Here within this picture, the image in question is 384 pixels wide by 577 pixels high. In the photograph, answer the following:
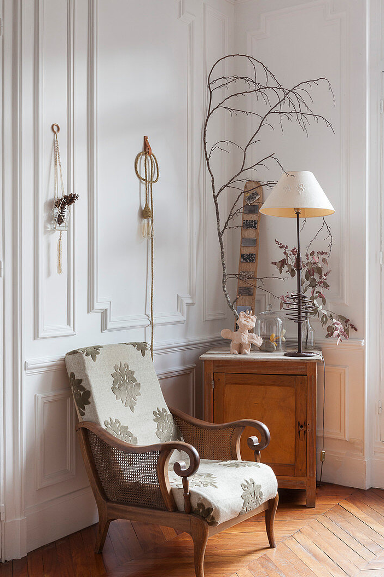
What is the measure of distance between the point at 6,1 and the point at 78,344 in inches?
62.6

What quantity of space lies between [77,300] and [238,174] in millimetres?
1410

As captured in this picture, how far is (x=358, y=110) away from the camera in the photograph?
3493 mm

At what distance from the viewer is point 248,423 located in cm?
270

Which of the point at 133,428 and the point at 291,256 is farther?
the point at 291,256

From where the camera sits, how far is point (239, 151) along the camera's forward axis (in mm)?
3969

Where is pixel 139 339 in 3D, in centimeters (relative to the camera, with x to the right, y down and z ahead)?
(-29, 28, 323)

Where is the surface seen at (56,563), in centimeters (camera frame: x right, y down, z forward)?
(-59, 120, 252)

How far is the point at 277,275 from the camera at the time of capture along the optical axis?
12.5ft

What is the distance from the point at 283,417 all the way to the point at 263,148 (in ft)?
5.88

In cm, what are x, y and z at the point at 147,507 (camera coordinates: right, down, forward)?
(-19, 94, 247)

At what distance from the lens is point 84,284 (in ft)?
9.52

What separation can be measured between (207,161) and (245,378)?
1418 mm

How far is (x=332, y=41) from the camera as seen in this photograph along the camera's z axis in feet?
11.8

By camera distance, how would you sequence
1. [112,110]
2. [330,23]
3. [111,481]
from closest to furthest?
[111,481], [112,110], [330,23]

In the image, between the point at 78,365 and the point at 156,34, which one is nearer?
the point at 78,365

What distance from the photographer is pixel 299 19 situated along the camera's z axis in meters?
3.71

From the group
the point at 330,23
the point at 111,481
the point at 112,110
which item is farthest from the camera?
the point at 330,23

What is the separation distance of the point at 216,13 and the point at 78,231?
195 cm

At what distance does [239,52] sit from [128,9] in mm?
1062

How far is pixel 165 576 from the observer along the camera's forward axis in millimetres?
2438

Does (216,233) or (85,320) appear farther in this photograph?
(216,233)

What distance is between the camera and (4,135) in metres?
2.52
